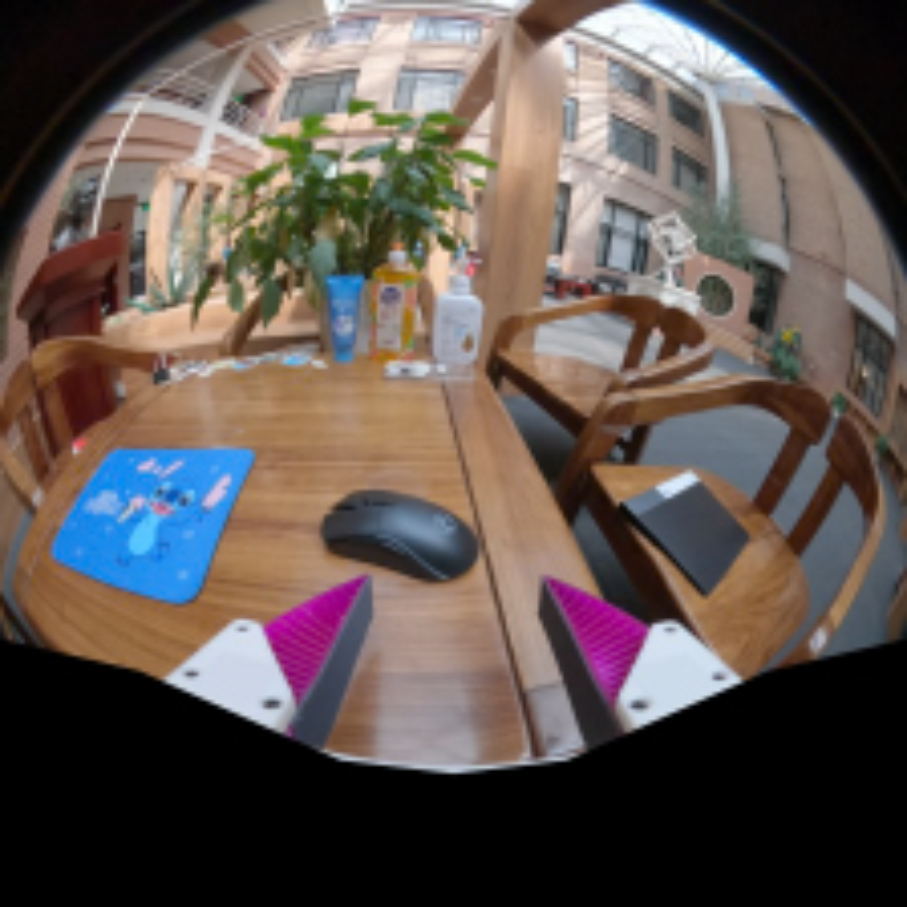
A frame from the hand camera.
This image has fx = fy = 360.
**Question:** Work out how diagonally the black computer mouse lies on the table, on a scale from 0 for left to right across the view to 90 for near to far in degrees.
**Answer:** 13 degrees

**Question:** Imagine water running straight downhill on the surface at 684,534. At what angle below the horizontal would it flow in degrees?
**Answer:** 5 degrees

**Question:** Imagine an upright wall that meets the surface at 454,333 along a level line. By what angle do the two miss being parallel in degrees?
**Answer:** 2 degrees

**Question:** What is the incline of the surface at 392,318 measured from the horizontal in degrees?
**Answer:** 89 degrees

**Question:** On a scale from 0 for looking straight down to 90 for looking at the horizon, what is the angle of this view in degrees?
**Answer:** 56 degrees

